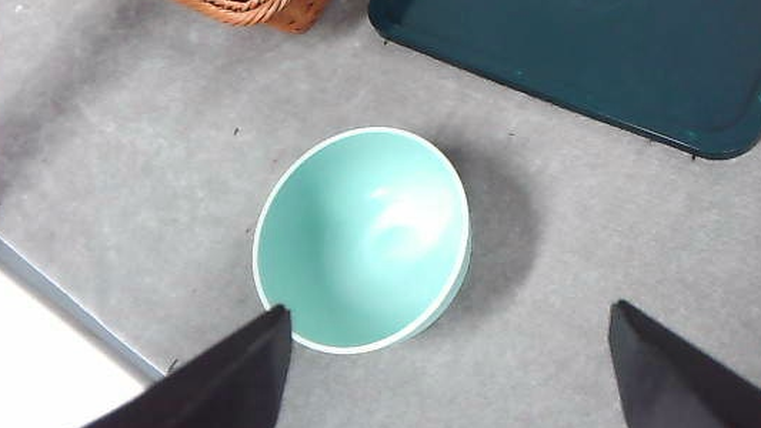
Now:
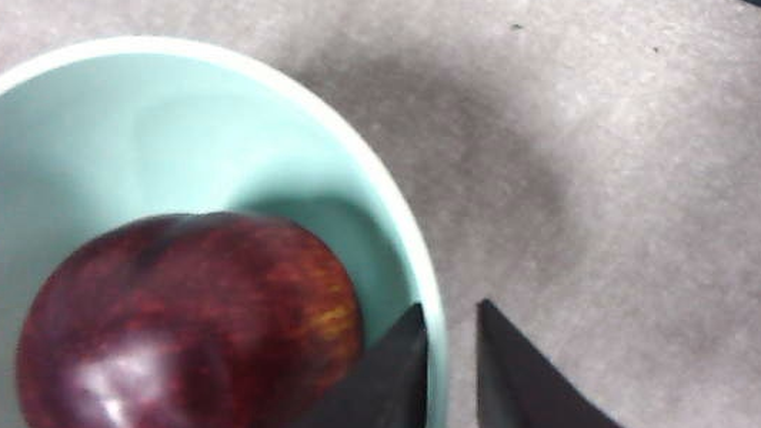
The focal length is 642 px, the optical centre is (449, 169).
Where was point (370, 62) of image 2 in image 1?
[448, 150]
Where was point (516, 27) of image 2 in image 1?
[511, 134]
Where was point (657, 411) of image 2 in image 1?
[568, 284]
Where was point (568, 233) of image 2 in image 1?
[532, 215]
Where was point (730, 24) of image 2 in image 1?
[597, 131]
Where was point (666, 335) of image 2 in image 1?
[572, 253]
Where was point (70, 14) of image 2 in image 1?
[313, 136]
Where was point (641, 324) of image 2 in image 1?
[562, 249]
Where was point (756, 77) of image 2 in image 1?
[606, 151]
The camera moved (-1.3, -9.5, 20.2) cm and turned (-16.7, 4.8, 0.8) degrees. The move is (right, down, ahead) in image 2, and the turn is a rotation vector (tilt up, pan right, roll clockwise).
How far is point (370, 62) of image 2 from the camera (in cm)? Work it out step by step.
In image 1: (448, 150)
Lens distortion: small
Without the rotation = (448, 150) rotated by (16.7, -4.8, -0.8) degrees = (391, -45)
Shift in y = -45 − 62 = -107 px
Pixels from centre = -45 − 169 = -214 px
Depth = (focal length × move down − pixels from centre × move ahead) / shift = (642 × (-9.5) − (-214) × 20.2) / (-107) = (-6099 − (-4322.8)) / (-107) = -1776.2 / (-107) = 16.6 cm
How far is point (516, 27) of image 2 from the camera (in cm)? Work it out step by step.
In image 1: (511, 134)
Lens distortion: small
Without the rotation = (511, 134) rotated by (16.7, -4.8, -0.8) degrees = (457, -62)
Shift in y = -62 − 27 = -89 px
Pixels from centre = -62 − 169 = -231 px
Depth = (focal length × move down − pixels from centre × move ahead) / shift = (642 × (-9.5) − (-231) × 20.2) / (-89) = (-6099 − (-4666.2)) / (-89) = -1432.8 / (-89) = 16.1 cm
